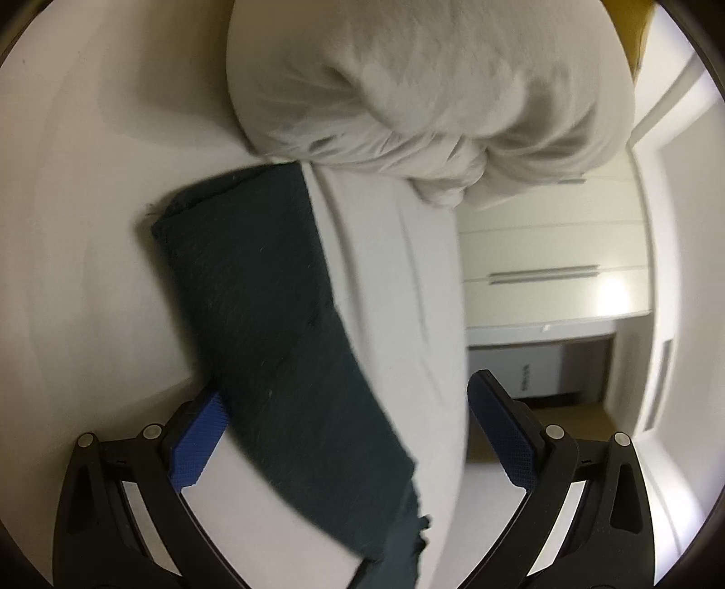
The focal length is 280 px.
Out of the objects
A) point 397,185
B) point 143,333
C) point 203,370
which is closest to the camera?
point 143,333

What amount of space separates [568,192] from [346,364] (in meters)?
2.555

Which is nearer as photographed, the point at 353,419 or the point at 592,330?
the point at 353,419

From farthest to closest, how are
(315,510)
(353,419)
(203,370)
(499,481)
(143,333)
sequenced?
1. (499,481)
2. (353,419)
3. (315,510)
4. (203,370)
5. (143,333)

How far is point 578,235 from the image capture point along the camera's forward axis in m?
1.751

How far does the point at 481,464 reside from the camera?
2194mm

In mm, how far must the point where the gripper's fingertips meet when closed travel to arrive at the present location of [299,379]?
28

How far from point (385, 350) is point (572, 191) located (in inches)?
98.22

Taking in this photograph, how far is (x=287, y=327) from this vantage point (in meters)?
0.124

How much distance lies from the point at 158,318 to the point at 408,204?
33.9 centimetres

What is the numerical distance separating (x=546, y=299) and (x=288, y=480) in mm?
2493

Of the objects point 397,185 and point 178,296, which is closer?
point 178,296

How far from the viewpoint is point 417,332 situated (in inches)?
14.64

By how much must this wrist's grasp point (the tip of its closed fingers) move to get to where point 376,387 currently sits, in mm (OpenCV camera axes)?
(21, 46, 107)

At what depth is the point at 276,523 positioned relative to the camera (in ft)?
0.355

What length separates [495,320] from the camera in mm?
2213

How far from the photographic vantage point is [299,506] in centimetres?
12.8

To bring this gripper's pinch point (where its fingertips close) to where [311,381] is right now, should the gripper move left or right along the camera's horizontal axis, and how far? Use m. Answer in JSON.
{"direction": "left", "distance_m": 0.022}

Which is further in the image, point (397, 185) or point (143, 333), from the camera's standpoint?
point (397, 185)

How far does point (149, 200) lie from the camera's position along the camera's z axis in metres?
0.069

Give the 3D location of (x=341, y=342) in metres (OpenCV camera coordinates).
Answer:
(-0.007, 0.029, 0.168)

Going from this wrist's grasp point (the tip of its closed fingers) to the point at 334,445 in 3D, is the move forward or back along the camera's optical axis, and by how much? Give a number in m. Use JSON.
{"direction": "forward", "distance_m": 0.031}

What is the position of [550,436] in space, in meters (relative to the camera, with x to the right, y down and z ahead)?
(0.057, 0.041, 0.058)

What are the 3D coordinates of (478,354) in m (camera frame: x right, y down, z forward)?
(1.651, 0.785, 3.390)

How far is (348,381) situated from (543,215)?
243.0 centimetres

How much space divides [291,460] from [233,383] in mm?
61

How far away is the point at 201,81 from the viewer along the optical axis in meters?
0.081
